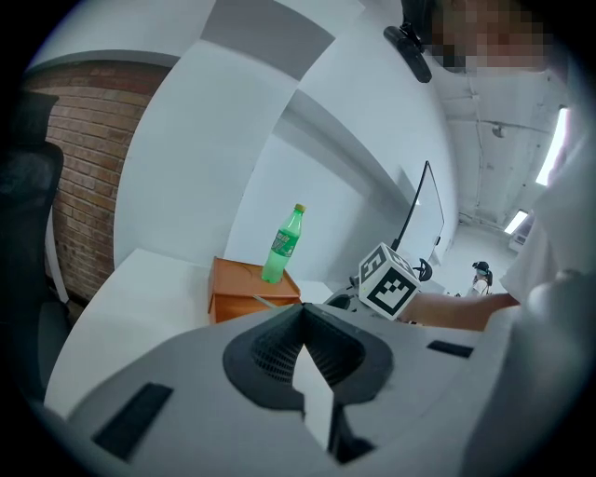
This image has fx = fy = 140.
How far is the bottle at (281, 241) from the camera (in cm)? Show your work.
Real span ≈ 6.1 cm
Edge pixels: (274, 238), (294, 247)
Apparent span = sqrt((294 - 274)^2 + (247 - 238)^2) = 22 px
Depth = focal length * real span / apparent span = 140 * 6.1 / 22 = 38.8 cm
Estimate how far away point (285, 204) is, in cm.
68.8
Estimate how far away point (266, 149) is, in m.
0.558
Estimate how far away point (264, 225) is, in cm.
68.0
